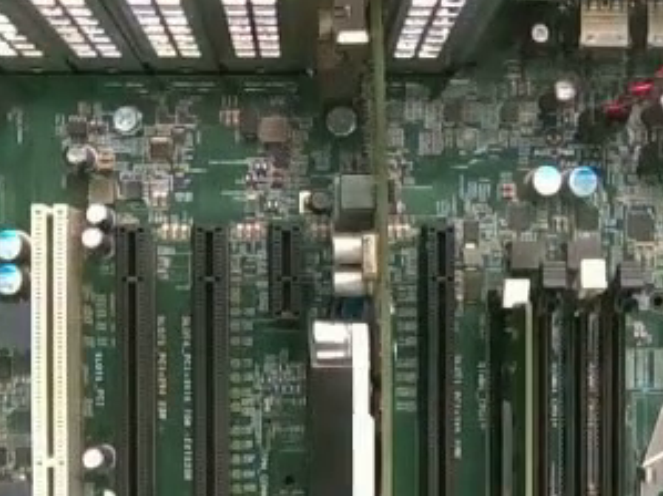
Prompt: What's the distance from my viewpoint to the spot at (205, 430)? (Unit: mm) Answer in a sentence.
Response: As far as I can tell, the spot at (205, 430) is 233mm from the camera.

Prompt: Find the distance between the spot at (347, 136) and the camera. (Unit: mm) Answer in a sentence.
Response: The spot at (347, 136) is at a depth of 244mm.

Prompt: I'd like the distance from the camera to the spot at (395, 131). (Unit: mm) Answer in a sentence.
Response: The spot at (395, 131) sits 244mm from the camera.

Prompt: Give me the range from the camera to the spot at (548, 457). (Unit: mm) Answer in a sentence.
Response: The spot at (548, 457) is at a depth of 234mm.

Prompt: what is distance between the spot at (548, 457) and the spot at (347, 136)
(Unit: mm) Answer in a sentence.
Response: From the spot at (548, 457) to the spot at (347, 136) it is 104mm.

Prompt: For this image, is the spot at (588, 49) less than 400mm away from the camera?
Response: yes

